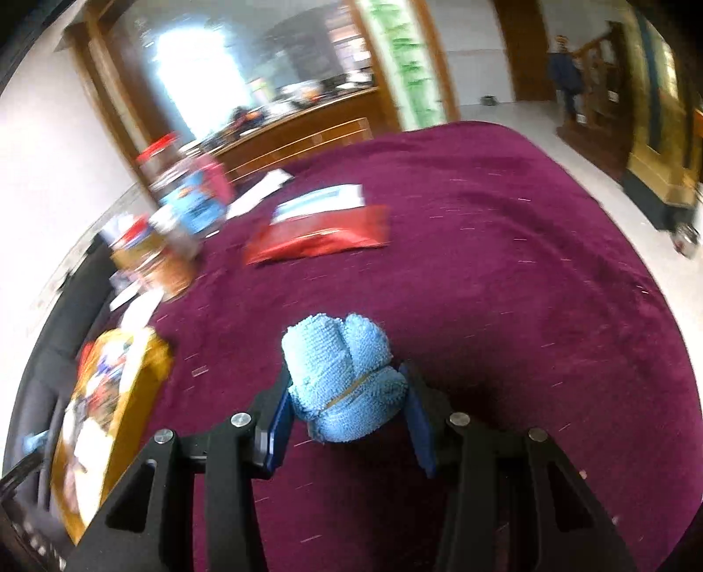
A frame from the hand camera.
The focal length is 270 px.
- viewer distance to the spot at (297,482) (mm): 146
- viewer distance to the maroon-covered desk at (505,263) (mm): 207
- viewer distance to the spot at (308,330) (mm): 105
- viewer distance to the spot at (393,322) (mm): 211
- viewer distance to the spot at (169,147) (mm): 361
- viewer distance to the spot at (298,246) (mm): 301
